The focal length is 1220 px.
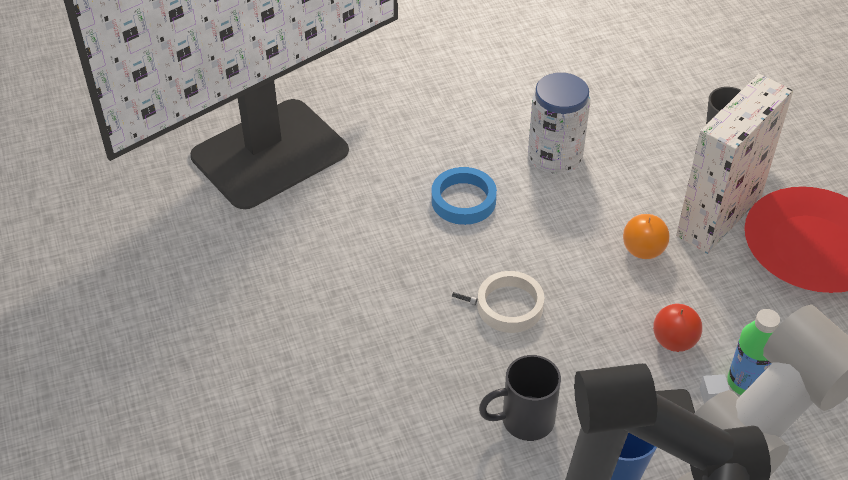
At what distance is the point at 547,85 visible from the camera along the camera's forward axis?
6.204 ft

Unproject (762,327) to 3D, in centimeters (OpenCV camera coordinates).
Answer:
(44.0, 11.4, 159.1)

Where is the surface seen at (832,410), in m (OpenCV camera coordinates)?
(0.558, 0.233, 1.671)

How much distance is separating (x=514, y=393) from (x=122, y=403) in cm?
54.1

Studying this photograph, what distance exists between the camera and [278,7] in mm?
1805

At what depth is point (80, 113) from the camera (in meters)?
2.065

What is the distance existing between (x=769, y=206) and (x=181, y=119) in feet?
2.983

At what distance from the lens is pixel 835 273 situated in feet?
5.989

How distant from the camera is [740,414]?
4.594 ft

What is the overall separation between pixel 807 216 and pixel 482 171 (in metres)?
0.510

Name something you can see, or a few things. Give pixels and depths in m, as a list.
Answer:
- monitor (211,67): 1.792 m
- mug (524,410): 1.588 m

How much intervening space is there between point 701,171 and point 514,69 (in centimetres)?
49.1

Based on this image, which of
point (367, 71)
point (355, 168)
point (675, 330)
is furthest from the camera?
point (367, 71)

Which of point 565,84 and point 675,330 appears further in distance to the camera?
point 565,84

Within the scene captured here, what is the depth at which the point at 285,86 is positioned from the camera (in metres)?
2.109

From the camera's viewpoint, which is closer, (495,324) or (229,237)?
(495,324)

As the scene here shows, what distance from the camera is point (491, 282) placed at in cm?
179.0

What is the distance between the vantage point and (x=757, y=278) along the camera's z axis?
5.987ft
